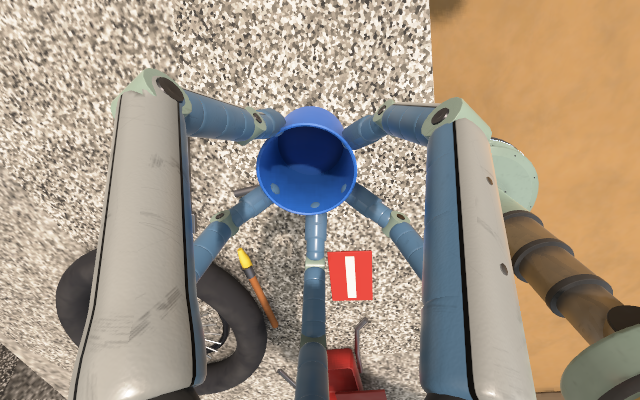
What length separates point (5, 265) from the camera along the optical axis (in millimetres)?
595

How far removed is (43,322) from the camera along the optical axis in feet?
2.234

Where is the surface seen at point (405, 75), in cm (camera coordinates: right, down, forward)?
(11.9, -17.3, 36.3)

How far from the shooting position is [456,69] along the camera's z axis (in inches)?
41.25

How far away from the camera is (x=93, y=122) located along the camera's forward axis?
42.7cm

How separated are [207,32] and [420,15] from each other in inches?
11.16

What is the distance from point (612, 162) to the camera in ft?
3.820

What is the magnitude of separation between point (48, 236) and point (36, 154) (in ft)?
0.625

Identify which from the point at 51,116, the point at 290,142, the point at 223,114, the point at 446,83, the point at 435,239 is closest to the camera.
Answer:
the point at 435,239

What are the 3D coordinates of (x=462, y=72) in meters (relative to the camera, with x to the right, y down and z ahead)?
(0.575, -0.515, 1.051)

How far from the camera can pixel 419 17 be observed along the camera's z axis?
1.090 ft

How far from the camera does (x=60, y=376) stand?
797 millimetres

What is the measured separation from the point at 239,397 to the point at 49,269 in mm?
599

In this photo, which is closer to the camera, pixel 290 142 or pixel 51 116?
pixel 290 142

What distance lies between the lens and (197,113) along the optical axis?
0.077m

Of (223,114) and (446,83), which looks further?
(446,83)

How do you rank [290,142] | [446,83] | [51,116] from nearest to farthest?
1. [290,142]
2. [51,116]
3. [446,83]

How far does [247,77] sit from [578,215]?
5.504 feet

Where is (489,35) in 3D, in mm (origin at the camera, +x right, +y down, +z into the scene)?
(644, -625, 990)

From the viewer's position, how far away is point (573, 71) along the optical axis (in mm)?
1021

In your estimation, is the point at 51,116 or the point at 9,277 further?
the point at 9,277

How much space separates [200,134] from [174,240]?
49 mm

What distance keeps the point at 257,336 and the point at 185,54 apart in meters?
0.533
